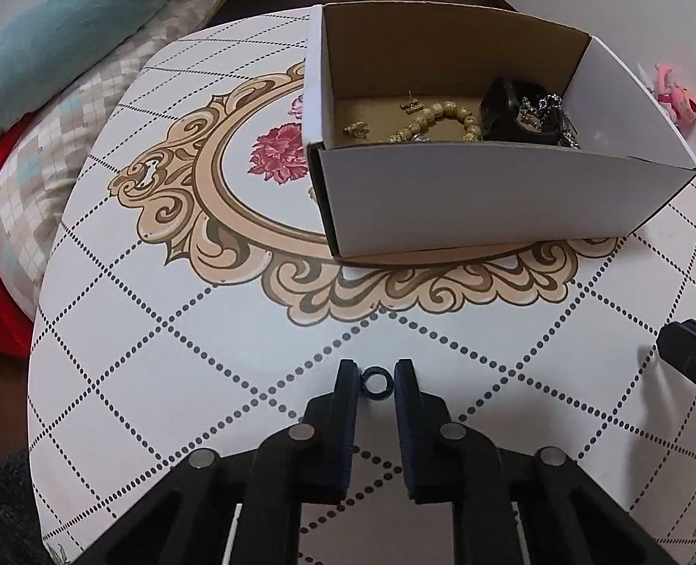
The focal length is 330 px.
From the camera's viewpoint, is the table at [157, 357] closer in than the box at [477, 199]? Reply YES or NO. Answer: NO.
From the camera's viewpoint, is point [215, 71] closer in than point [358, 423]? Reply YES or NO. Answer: NO.
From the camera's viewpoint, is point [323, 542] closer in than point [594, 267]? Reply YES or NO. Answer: YES.
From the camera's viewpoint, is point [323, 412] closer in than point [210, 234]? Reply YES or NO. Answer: YES.
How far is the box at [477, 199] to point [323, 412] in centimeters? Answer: 8.8 centimetres.
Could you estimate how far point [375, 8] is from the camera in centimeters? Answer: 12.6 centimetres.
